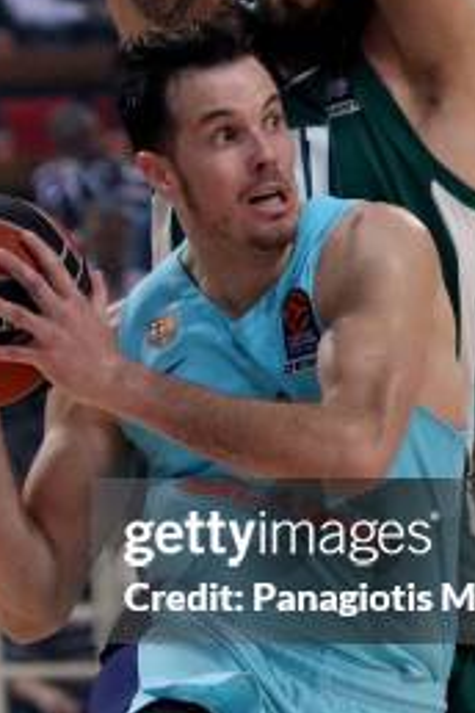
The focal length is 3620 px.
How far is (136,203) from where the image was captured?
45.5 ft

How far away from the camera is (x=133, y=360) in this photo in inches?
218

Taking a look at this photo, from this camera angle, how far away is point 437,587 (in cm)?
578

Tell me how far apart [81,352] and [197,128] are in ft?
1.52

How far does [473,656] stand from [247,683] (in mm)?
665

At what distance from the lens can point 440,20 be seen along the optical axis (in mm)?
6081

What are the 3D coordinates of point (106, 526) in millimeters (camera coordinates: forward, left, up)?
(5877, 213, -275)

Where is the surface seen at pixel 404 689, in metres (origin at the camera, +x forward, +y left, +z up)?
(5.65, -0.26, -0.52)

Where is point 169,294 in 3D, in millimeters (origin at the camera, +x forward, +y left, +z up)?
(5776, 108, 99)

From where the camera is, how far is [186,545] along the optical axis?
18.6 ft

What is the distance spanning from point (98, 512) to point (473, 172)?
888 mm

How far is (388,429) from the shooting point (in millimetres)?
5415

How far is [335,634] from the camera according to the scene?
5609 mm

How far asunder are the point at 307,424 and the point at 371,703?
514mm

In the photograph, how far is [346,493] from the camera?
5655 mm

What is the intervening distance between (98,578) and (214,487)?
0.88 m

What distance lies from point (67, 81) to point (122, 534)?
10563 mm

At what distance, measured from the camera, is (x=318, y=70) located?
6160 millimetres
